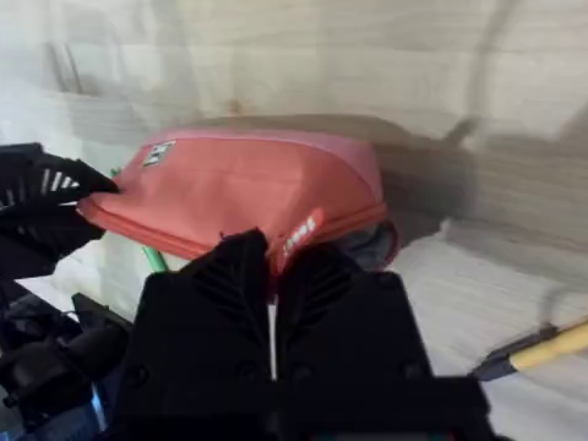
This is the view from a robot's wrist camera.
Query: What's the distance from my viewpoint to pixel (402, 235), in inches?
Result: 11 in
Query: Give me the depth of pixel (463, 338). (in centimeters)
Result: 28 cm
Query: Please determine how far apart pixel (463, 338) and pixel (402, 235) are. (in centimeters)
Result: 7 cm
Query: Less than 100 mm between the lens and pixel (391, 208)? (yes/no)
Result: no
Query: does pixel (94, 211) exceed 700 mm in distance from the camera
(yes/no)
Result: no
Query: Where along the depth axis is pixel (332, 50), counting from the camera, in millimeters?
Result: 255 mm
